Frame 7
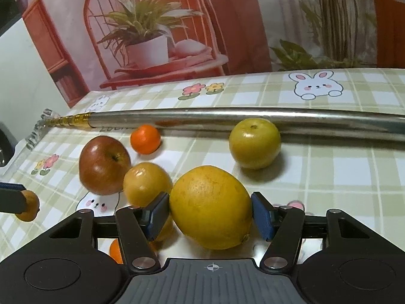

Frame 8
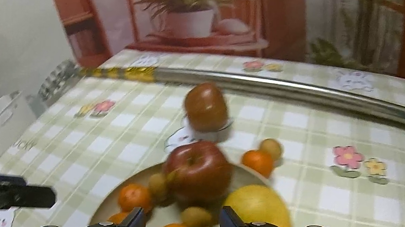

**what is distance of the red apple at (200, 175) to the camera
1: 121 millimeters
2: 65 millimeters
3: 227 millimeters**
3

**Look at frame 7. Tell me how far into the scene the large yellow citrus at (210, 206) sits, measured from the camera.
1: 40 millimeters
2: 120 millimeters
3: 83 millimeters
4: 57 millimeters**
2

